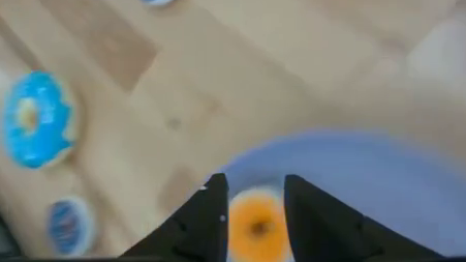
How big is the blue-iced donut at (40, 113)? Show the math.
Physical size ≈ 8.0 cm
Opposite edges: (40, 71), (40, 167)
Apparent size = 167 - 71 = 96 px
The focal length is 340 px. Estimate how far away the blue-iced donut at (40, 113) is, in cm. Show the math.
Distance from the camera = focal length · physical size / apparent size = 340 · 8.0 / 96 = 28.3 cm
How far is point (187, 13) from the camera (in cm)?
25.1
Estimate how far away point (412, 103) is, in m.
0.18
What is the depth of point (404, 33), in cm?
18.5
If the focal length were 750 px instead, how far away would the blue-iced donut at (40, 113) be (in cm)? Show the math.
Distance from the camera = focal length · physical size / apparent size = 750 · 8.0 / 96 = 62.5 cm
